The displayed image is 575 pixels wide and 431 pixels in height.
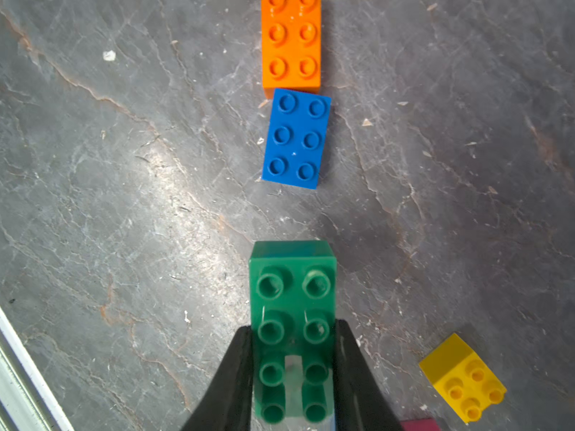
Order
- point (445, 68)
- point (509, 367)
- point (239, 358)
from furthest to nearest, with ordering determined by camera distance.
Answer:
1. point (509, 367)
2. point (445, 68)
3. point (239, 358)

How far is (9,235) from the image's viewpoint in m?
0.164

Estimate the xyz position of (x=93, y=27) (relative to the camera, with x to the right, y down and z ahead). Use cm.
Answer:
(-12.1, -11.0, 14.7)

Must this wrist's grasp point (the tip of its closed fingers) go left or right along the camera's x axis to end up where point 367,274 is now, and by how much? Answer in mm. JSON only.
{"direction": "right", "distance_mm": 52}

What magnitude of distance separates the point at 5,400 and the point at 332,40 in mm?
327

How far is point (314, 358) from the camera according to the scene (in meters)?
0.087

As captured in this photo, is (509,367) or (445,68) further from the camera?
(509,367)

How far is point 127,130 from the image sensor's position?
154 mm

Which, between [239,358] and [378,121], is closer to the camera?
[239,358]

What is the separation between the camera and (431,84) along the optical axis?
0.481 ft

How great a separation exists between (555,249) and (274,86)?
20.1 cm

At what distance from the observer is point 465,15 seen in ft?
0.464

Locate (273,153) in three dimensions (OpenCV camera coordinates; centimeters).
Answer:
(-0.8, -3.3, 13.5)

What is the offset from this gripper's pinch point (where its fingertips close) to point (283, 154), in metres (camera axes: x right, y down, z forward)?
(-0.003, -0.080, 0.038)

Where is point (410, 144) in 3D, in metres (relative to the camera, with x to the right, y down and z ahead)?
(0.077, -0.042, 0.151)

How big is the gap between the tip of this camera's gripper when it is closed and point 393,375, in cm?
11.7

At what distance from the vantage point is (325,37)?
145mm

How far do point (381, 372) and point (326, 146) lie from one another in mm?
149

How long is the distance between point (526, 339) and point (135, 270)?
26.8cm

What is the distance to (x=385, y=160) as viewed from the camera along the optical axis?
0.153m

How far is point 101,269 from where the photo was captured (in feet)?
0.543

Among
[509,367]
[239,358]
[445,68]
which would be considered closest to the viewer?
[239,358]

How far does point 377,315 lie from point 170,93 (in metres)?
0.191

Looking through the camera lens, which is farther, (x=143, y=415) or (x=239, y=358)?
(x=143, y=415)

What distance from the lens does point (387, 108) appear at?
14.9 centimetres

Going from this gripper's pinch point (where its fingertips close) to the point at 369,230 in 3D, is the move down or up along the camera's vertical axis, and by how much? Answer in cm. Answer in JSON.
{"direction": "up", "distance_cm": 3.9}

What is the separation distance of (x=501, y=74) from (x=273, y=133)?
14.4 cm
